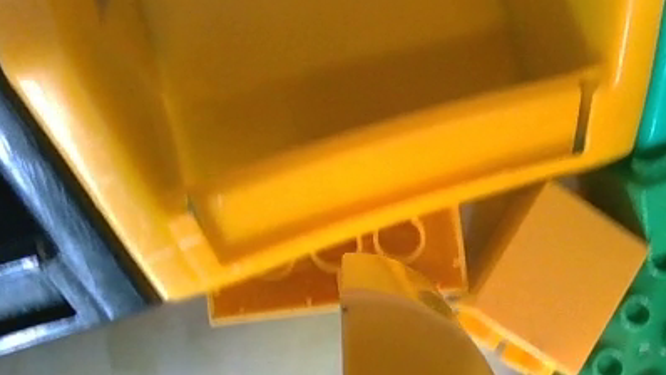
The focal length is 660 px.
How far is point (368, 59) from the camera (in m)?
0.187
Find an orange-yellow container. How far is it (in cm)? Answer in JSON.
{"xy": [288, 42], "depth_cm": 18.4}
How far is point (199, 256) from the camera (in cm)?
14.0
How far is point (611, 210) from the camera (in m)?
0.178
